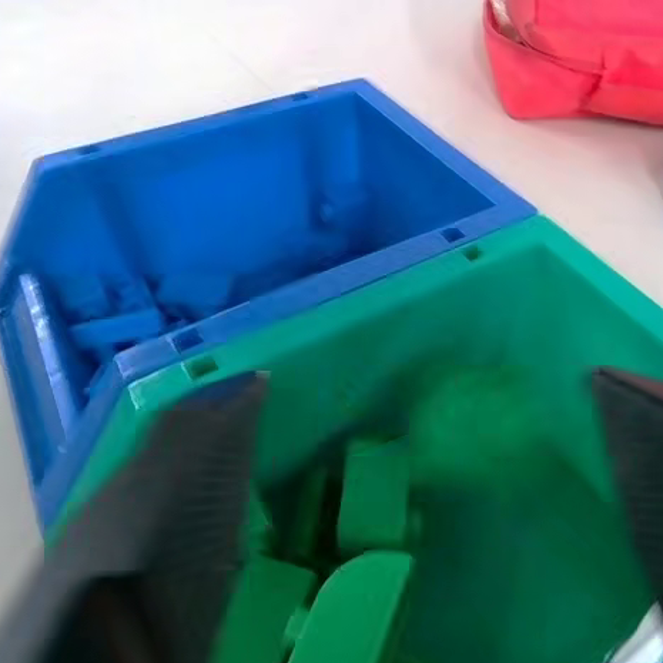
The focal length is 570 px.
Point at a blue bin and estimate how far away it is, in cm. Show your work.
Location: (160, 243)
Edge pixels: (5, 367), (404, 110)
Span in pixels = sqrt((404 - 5)^2 + (367 - 110)^2) = 475 px
True span: about 17.8 cm
Depth = focal length * true span / span in pixels = 570 * 17.8 / 475 = 21.4 cm
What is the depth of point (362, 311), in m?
0.152
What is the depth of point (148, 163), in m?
0.215
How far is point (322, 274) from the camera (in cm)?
16.0
